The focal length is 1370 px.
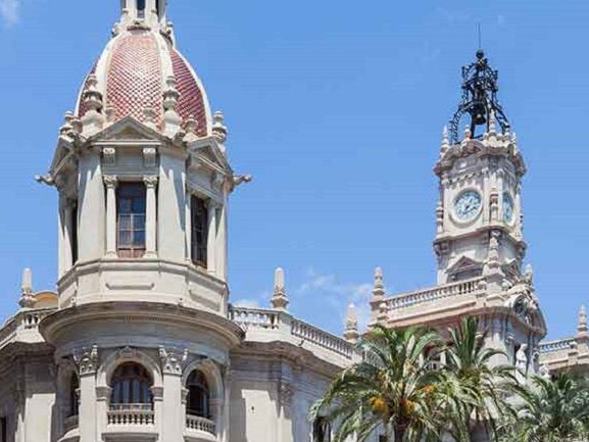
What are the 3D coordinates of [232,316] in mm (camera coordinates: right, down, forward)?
(-2841, 4379, 62574)

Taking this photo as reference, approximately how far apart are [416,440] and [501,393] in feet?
63.7

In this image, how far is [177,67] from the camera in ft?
205

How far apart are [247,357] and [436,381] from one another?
8982 mm

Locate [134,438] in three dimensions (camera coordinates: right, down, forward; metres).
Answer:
(-6.47, 8.77, 55.21)

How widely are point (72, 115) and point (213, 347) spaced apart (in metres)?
12.1

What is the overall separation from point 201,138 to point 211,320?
326 inches

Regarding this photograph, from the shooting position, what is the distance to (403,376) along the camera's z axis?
5800cm

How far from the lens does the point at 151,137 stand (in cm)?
5828

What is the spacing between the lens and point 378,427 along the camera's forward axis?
7228cm

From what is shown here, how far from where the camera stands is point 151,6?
212 feet

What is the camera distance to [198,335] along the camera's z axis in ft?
190

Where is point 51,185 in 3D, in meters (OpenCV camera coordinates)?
(-10.99, -1.61, 62.50)

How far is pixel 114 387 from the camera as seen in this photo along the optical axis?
56.4m

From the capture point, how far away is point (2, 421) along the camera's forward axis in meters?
65.2

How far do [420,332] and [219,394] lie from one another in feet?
36.4

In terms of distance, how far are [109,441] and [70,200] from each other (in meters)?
11.6

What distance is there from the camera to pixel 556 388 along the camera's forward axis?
7624 cm
